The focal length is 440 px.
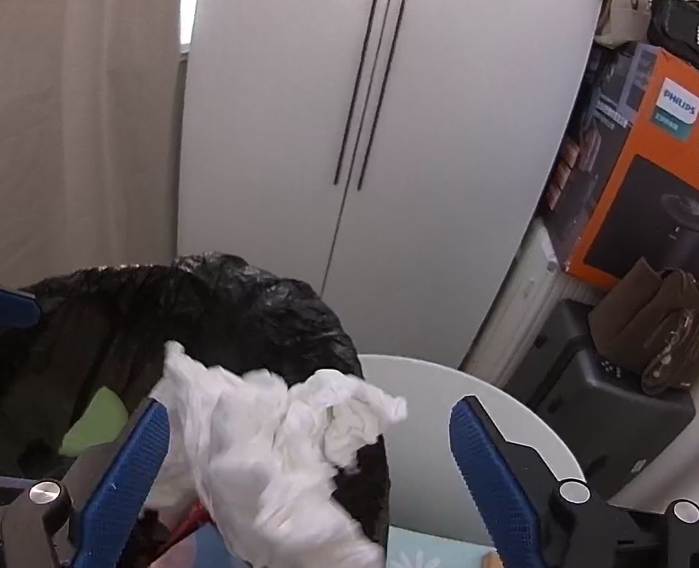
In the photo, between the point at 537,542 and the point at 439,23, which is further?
the point at 439,23

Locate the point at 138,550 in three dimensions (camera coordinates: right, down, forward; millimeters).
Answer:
(-111, 147, 186)

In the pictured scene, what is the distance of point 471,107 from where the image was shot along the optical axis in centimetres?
98.1

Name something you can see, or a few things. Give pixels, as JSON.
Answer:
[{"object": "crumpled white tissue", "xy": [284, 479]}, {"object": "black bag", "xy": [38, 335]}]

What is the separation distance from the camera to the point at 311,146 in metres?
1.112

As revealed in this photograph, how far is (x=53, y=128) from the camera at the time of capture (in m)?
0.643

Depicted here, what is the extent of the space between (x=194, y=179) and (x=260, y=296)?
1.115 metres

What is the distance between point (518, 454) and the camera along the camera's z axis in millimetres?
94

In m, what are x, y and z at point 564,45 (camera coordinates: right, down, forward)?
(0.528, -0.563, 0.844)

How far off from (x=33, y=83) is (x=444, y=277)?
3.667 feet

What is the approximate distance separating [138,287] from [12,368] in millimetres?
100

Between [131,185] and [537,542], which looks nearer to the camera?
[537,542]

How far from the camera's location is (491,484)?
93 mm

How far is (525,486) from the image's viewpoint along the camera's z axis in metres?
0.083

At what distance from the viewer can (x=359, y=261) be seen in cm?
127.4

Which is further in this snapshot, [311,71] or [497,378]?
[497,378]

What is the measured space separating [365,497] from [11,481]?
0.137 m

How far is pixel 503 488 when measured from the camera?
87 mm
